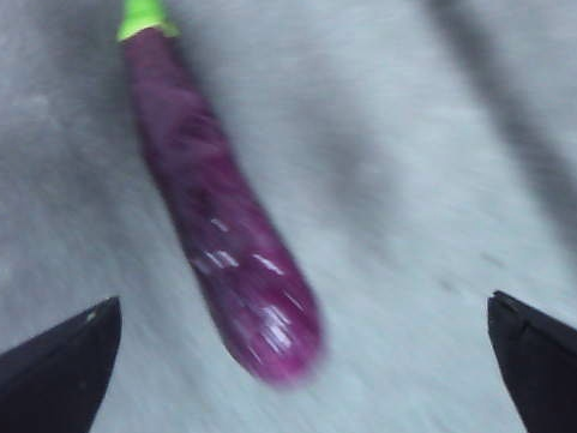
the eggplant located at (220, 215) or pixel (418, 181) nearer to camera The eggplant located at (220, 215).
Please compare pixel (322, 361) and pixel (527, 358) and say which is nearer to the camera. Pixel (527, 358).
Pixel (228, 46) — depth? 25.2 cm.
